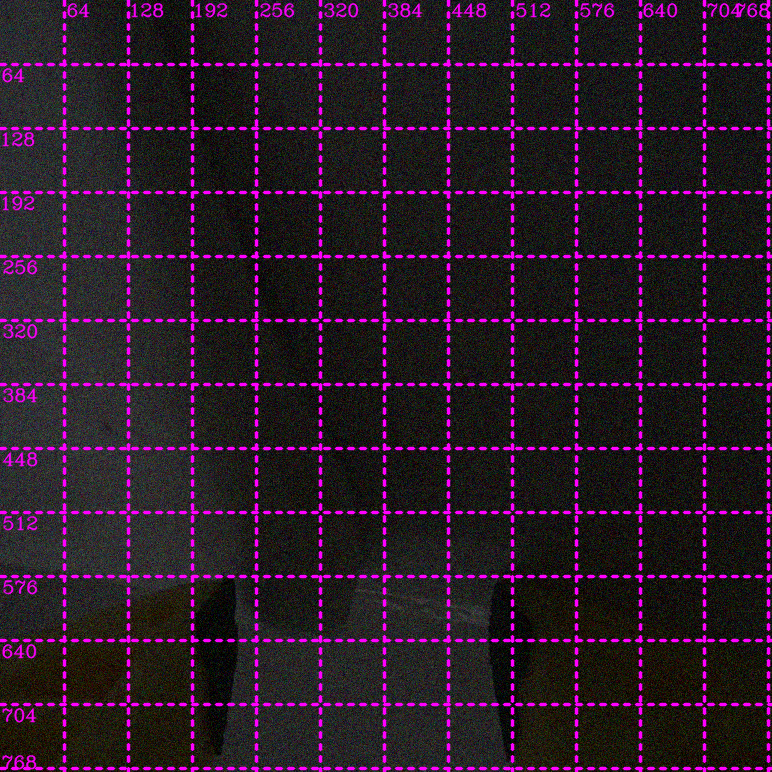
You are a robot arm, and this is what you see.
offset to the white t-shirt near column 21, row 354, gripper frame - 6.8 cm left / 2.2 cm up / 4.4 cm forward
